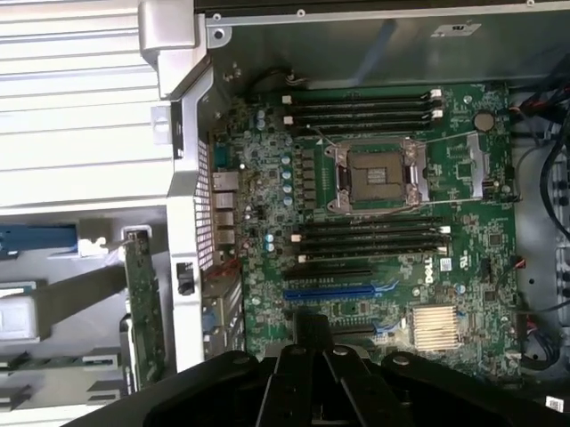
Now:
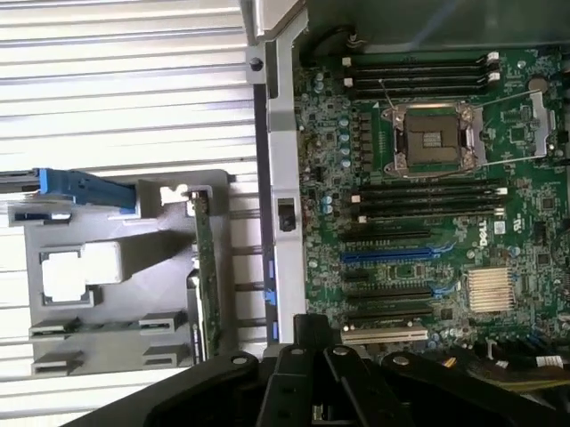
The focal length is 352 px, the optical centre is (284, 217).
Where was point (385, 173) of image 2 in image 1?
[328, 210]
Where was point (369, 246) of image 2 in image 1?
[312, 284]
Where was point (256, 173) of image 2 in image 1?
hidden
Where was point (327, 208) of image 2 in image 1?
[269, 246]
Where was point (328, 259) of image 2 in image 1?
[271, 296]
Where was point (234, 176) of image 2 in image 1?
hidden
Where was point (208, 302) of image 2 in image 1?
[144, 343]
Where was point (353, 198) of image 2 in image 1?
[292, 238]
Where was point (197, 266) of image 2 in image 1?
[128, 310]
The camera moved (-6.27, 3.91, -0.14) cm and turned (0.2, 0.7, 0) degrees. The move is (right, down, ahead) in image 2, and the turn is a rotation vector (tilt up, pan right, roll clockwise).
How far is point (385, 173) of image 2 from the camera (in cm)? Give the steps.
Match in image 1: (328, 210)
Lens distortion: small
Corrected for the turn = (328, 210) rotated by (-0.2, -0.7, 0) degrees = (324, 211)
Parallax in x = 324 − 385 = -61 px
Pixels from centre = 324 − 284 = 40 px
Depth = (focal length × move right − pixels from centre × move ahead) / parallax = (352 × (-6.27) − 40 × (-0.14)) / (-61) = (-2207.04 − (-5.6)) / (-61) = -2201.44 / (-61) = 36.1 cm
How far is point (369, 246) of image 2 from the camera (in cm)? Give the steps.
Match in image 1: (312, 284)
Lens distortion: small
Corrected for the turn = (312, 284) rotated by (-0.2, -0.7, 0) degrees = (308, 285)
Parallax in x = 308 − 369 = -61 px
Pixels from centre = 308 − 284 = 24 px
Depth = (focal length × move right − pixels from centre × move ahead) / parallax = (352 × (-6.27) − 24 × (-0.14)) / (-61) = (-2207.04 − (-3.36)) / (-61) = -2203.68 / (-61) = 36.1 cm
